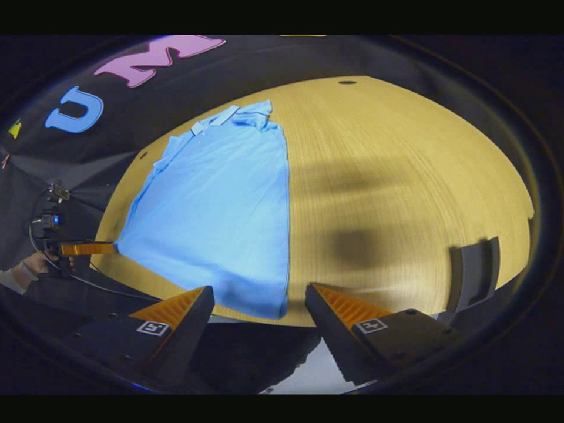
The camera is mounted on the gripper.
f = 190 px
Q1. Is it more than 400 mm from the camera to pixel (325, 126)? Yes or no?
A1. No.

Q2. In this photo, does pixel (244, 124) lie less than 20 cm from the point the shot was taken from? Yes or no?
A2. No.

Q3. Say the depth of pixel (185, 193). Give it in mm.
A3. It's 322 mm away.

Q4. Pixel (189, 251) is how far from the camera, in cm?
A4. Around 24.0 cm.

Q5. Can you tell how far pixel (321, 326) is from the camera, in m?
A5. It's 0.106 m away.

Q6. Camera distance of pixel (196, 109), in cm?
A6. It's roughly 61.8 cm from the lens.

